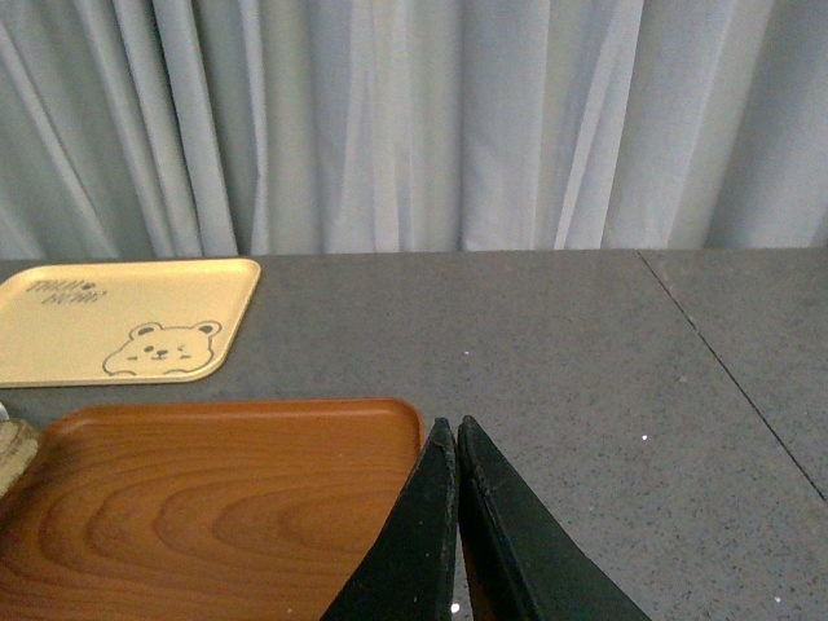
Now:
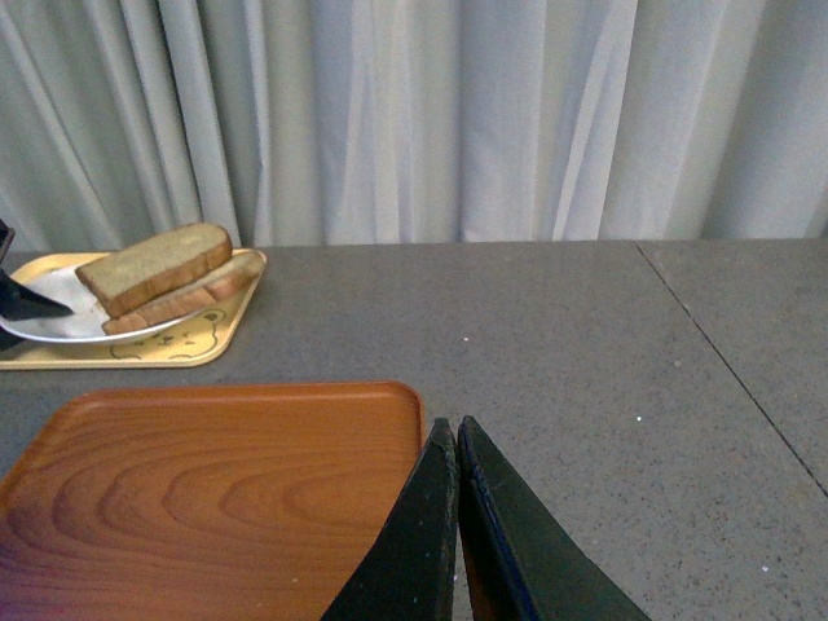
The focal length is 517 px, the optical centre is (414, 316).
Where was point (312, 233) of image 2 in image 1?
[310, 242]
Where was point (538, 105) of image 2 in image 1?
[541, 113]
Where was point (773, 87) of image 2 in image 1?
[779, 95]
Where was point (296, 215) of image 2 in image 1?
[294, 223]
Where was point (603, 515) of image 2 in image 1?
[609, 541]
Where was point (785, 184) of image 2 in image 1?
[792, 193]
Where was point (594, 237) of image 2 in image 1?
[597, 246]
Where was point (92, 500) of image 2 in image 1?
[80, 523]
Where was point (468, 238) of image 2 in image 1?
[469, 247]
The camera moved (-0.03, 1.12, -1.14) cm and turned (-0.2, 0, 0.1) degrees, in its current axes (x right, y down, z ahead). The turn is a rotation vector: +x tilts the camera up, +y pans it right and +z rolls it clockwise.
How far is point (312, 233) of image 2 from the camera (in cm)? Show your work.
Same point in image 1: (310, 242)
Lens distortion: small
Corrected for the turn = (310, 242) rotated by (0.2, 0, -0.1) degrees = (310, 240)
Disparity in y = 240 − 233 = 7 px, too small to triangulate
Depth by eye ≈ 70.1 cm
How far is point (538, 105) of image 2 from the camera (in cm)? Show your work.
Same point in image 1: (541, 113)
Lens distortion: small
Corrected for the turn = (541, 113) rotated by (0.2, 0, -0.1) degrees = (541, 111)
Disparity in y = 111 − 105 = 6 px, too small to triangulate
Depth by eye ≈ 56.5 cm
